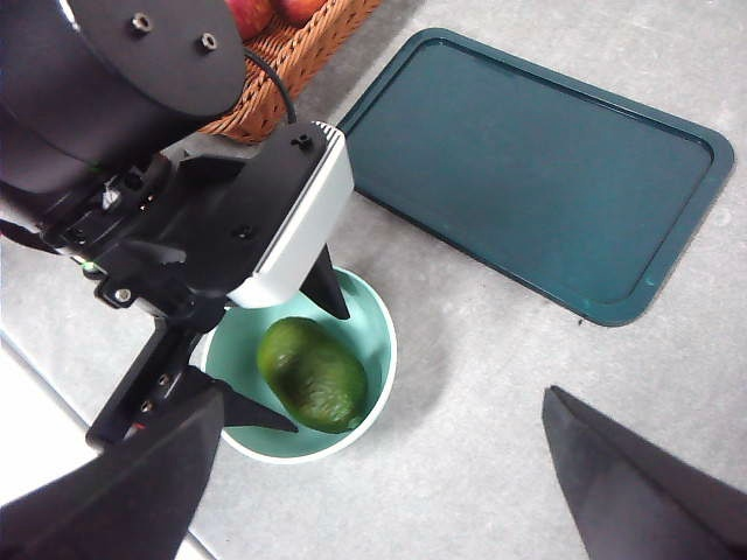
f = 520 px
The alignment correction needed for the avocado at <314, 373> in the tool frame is 4.1 centimeters left and 9.2 centimeters down.
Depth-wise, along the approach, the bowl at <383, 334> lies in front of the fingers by 19.1 centimeters.
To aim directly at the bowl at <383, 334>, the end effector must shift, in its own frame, down.
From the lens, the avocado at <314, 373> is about 31.0 centimeters away.
